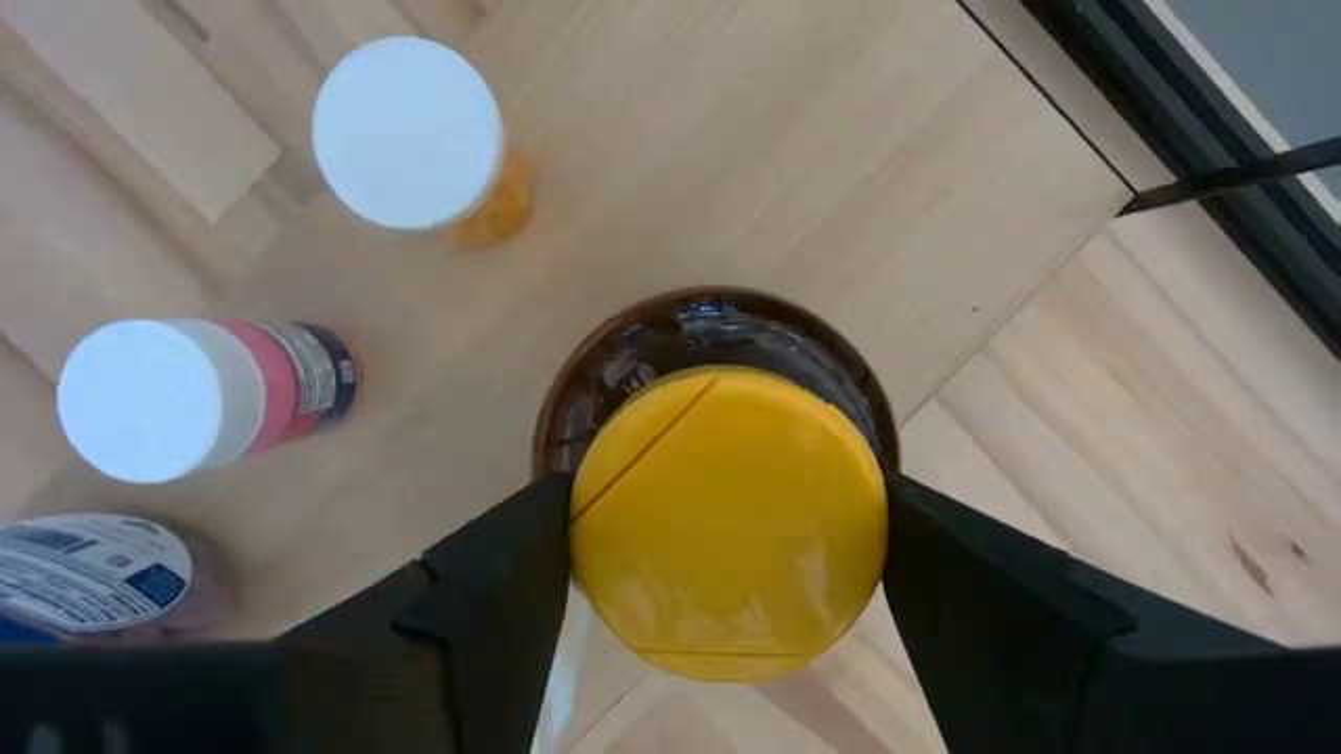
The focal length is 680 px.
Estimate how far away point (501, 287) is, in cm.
23.0
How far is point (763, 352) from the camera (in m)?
0.116
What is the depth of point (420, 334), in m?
0.231
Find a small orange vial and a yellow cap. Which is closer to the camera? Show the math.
Small orange vial: pixel (422, 166), depth ≈ 16.0 cm
Yellow cap: pixel (728, 489), depth ≈ 9.4 cm
Depths: 9.4 < 16.0
Closer to the camera: yellow cap
